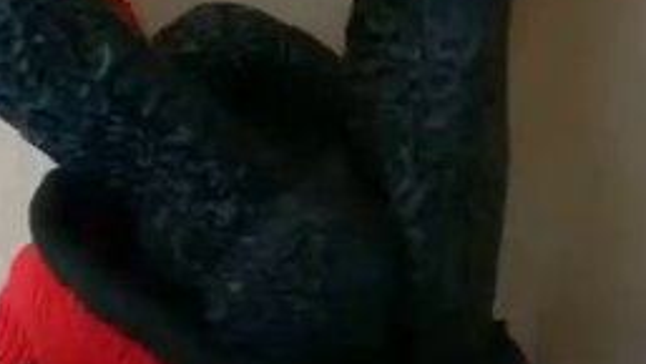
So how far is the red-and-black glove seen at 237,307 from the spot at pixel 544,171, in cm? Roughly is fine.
4 cm
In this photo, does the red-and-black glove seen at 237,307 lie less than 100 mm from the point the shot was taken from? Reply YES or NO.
YES
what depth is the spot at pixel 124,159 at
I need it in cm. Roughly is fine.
7 cm
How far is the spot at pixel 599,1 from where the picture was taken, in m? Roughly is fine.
0.09 m
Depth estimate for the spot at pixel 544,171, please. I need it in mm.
95 mm
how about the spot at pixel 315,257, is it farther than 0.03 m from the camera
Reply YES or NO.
YES
